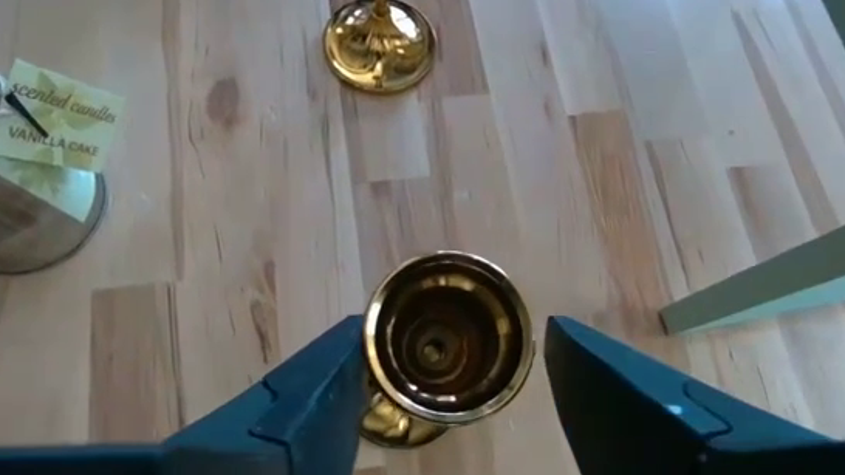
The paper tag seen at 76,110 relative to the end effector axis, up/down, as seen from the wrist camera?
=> 36 millimeters up
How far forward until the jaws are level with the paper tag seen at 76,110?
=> 114 millimeters
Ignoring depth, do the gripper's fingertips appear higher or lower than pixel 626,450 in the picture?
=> Higher
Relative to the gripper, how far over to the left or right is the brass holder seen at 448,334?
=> 4 millimeters left
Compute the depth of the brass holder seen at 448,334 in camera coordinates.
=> 105 millimeters
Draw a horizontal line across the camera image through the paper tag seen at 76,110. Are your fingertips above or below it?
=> Below
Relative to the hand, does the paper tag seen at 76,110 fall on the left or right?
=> Left
